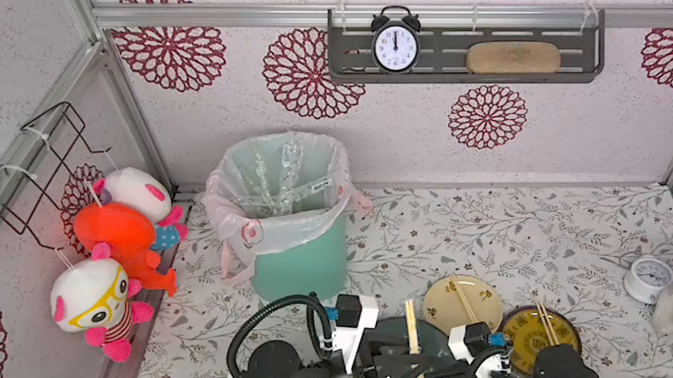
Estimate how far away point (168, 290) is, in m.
1.057
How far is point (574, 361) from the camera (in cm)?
60.9
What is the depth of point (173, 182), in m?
1.259
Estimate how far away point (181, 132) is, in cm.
116.2
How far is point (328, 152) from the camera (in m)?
0.937
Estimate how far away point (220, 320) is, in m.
1.020
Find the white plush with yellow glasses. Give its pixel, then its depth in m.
(95, 298), 0.802 m
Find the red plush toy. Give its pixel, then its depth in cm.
(126, 230), 91.0 cm
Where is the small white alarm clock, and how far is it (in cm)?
(649, 275), 103.6 cm
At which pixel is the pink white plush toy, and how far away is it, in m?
(130, 187), 0.954 m
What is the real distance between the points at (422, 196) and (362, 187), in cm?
14.2
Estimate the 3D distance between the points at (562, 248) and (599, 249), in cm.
7.8
